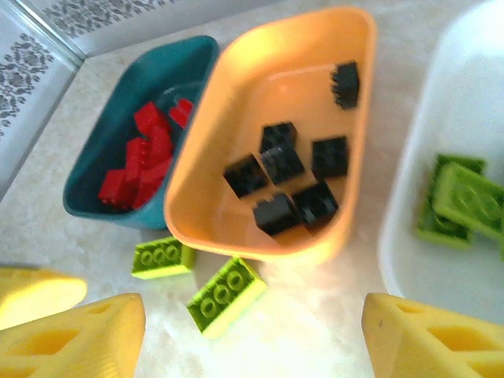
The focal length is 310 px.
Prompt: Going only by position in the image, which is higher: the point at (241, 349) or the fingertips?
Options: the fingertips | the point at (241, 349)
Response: the fingertips

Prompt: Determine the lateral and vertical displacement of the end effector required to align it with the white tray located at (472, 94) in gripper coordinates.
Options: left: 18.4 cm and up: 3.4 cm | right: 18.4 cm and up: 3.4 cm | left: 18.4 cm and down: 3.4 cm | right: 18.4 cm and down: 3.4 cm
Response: right: 18.4 cm and up: 3.4 cm

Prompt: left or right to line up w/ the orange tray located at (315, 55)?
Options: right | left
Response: right

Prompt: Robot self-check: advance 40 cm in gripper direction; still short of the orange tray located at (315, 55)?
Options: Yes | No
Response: No

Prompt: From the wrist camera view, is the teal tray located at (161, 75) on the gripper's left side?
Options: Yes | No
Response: Yes

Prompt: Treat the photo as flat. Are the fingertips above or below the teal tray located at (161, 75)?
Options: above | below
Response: below

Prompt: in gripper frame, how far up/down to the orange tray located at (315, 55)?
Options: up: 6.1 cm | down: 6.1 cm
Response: up: 6.1 cm

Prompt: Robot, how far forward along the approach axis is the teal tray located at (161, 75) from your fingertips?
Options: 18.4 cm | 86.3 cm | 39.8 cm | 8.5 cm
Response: 39.8 cm

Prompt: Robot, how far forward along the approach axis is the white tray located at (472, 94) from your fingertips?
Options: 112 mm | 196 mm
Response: 196 mm

